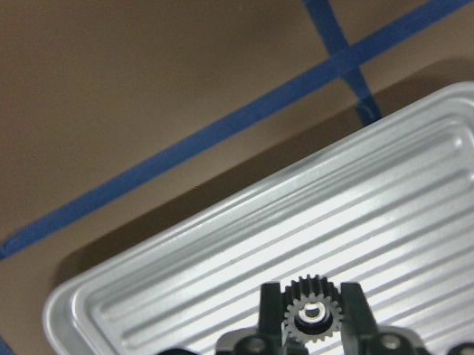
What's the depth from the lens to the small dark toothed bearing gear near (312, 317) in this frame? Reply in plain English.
Measured from the camera, the small dark toothed bearing gear near (312, 317) is 143 millimeters away.

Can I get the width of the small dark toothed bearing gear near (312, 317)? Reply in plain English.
Measured across, the small dark toothed bearing gear near (312, 317) comes to 18 millimeters.

